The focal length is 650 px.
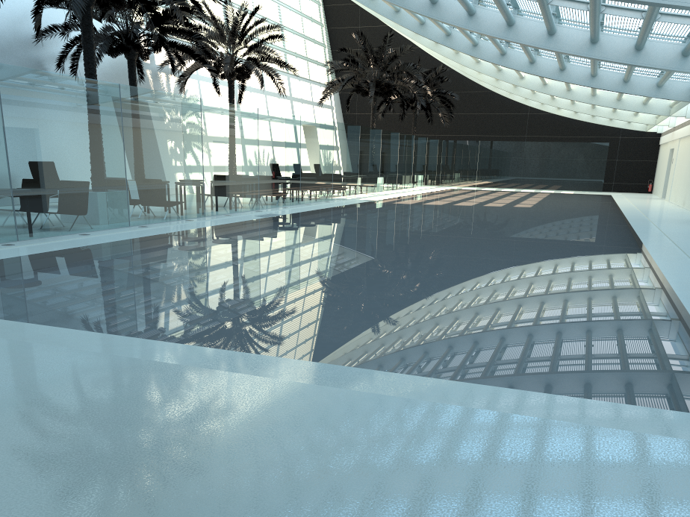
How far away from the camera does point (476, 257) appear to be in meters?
10.5

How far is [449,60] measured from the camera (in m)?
34.7

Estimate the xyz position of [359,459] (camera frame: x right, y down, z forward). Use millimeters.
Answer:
(71, 967, 3037)

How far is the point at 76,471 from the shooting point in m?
2.84

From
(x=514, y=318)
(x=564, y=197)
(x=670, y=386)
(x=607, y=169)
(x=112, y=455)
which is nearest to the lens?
(x=112, y=455)

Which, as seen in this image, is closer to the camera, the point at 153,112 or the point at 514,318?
the point at 514,318

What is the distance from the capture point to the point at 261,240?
39.5 feet

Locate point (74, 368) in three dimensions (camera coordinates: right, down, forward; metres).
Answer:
(-1.82, 0.74, 4.30)

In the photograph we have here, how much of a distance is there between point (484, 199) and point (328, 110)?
53.7ft

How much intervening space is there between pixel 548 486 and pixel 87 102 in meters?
11.4

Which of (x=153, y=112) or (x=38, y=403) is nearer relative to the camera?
(x=38, y=403)

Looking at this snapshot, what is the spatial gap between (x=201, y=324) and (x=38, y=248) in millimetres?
5607

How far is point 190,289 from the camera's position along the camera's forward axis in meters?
7.33

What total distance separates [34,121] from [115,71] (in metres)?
13.0

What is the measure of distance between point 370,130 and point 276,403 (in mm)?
24333

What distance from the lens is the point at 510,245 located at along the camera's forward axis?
12235 millimetres

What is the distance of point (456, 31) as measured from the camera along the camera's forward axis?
22584 millimetres

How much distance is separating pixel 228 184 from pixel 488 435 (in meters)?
14.3

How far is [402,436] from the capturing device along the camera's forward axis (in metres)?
3.33

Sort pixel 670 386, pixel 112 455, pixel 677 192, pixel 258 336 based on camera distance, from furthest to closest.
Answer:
pixel 677 192
pixel 258 336
pixel 670 386
pixel 112 455

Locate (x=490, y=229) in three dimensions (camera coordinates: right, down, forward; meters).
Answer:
(3.34, -0.64, 15.27)

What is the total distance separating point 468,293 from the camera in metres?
7.55

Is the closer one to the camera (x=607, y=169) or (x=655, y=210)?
(x=655, y=210)
